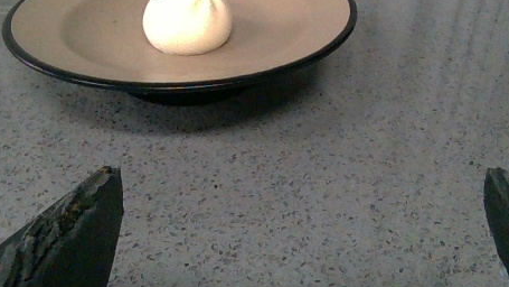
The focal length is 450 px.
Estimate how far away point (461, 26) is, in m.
0.393
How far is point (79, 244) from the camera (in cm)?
8.1
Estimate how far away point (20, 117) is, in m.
0.268
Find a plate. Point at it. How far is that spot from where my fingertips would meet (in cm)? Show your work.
Where the fingertips would meet: pixel (292, 180), depth: about 10.0 cm
Plate: pixel (74, 29), depth: about 30.3 cm
Forward = object depth - fingertip depth = 30.3 - 10.0 = 20.3 cm
Right of the fingertips: about -13.3 cm
Down from the fingertips: about -5.7 cm
Straight-line distance = sqrt(forward^2 + right^2 + down^2) = sqrt(20.3^2 + (-13.3)^2 + (-5.7)^2) = 24.9 cm
